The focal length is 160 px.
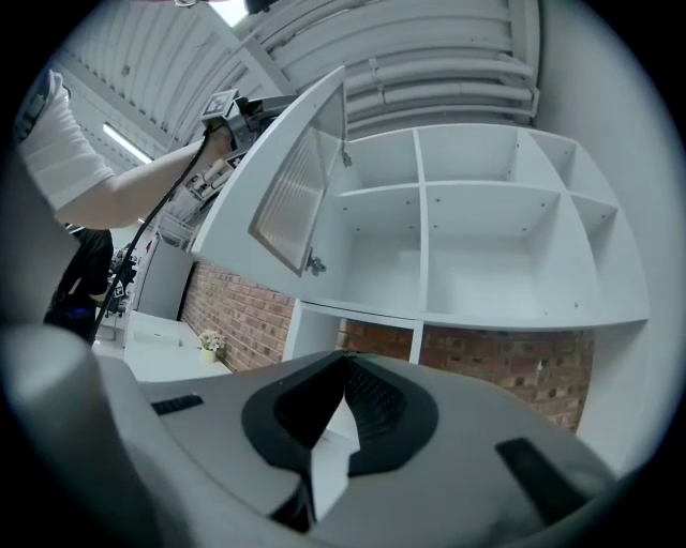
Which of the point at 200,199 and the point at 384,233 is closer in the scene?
the point at 384,233

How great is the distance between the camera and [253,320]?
2.881 feet

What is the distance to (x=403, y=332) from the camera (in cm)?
54.5

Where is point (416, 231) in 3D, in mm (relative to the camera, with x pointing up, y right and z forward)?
(145, 262, 545)

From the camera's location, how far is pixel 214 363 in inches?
31.46

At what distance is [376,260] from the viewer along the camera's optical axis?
0.600 metres

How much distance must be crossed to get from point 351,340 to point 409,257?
1.287 feet

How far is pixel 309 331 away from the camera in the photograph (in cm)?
40.8

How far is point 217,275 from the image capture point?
126.0 centimetres

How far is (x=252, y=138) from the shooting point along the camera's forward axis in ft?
0.688

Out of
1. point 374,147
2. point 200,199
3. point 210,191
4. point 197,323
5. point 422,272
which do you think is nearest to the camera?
point 422,272

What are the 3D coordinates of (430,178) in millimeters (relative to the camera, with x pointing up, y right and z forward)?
(426, 393, 622)

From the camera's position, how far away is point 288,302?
31.86 inches

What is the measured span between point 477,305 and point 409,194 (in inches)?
15.86

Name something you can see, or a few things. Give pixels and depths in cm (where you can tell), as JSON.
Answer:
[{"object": "small plant", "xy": [211, 346], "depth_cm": 79.2}, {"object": "door", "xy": [288, 181]}, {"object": "empty shelves", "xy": [483, 236], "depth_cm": 46.1}]

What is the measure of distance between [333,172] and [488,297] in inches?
25.72

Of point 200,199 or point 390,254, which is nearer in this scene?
point 390,254

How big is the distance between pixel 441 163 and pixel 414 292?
556 mm
